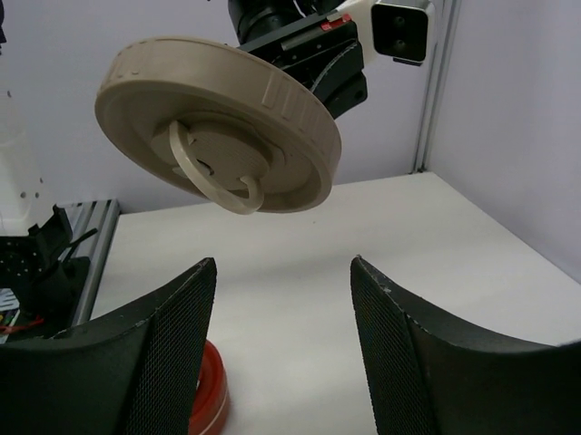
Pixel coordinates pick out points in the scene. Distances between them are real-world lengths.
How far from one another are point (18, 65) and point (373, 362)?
0.758 metres

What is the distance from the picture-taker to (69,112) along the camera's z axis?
2.158ft

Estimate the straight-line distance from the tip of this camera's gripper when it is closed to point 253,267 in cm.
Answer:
42.7

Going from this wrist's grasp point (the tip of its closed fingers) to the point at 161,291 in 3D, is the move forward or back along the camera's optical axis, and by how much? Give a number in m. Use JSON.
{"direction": "back", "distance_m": 0.042}

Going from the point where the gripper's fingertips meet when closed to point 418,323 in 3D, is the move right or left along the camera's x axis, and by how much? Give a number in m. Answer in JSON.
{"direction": "right", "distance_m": 0.034}

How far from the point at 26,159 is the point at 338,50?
14.40 inches

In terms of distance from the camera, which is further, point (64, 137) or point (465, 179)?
point (465, 179)

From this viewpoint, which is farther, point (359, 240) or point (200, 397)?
point (359, 240)

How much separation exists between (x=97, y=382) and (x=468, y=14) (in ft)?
2.688

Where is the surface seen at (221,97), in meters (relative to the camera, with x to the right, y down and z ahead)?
(-0.023, -0.042, 0.120)

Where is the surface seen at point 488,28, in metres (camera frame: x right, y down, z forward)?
(0.351, -0.340, 0.622)

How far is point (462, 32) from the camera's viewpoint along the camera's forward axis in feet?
2.244

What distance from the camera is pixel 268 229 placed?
25.92 inches

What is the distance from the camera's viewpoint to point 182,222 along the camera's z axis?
68.8 centimetres

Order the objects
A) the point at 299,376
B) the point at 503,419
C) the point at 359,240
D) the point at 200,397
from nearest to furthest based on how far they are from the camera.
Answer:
1. the point at 503,419
2. the point at 200,397
3. the point at 299,376
4. the point at 359,240

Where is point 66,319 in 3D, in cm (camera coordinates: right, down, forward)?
(-30.2, 13.4, 47.6)

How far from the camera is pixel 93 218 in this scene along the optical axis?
2.306ft

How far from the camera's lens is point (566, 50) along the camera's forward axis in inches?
19.65

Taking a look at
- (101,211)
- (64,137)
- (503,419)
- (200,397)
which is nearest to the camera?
(503,419)

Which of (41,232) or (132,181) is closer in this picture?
(41,232)

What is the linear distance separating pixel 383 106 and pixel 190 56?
746mm

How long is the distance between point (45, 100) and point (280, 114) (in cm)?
69.9

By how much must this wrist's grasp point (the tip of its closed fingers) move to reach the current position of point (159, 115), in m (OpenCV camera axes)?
(-0.053, -0.066, 0.004)

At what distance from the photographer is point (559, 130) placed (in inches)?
20.74

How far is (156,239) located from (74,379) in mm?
625

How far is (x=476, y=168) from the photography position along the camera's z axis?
0.708 meters

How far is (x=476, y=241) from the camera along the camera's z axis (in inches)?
24.04
